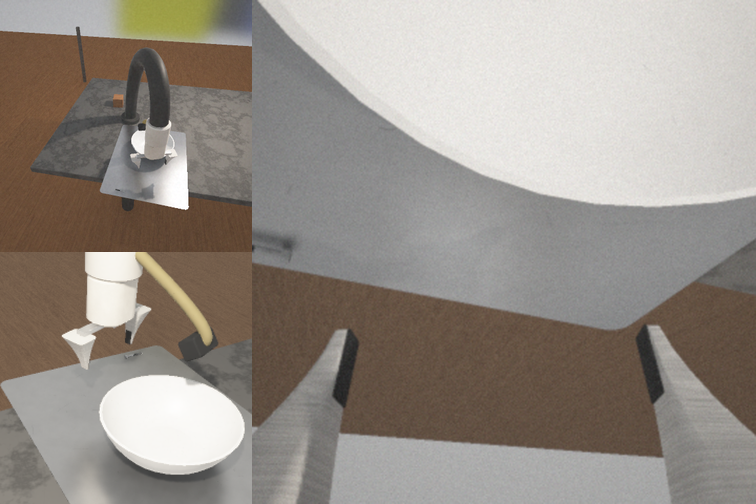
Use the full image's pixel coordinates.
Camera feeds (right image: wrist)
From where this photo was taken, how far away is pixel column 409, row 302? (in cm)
Around 189cm.
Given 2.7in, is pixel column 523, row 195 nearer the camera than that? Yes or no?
no
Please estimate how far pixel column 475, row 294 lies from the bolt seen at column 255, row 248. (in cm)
I get 11cm.
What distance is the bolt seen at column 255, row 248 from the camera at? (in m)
I'd estimate 0.19m.
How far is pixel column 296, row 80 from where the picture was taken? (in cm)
It's roughly 13cm from the lens.
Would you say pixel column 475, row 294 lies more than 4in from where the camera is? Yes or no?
yes
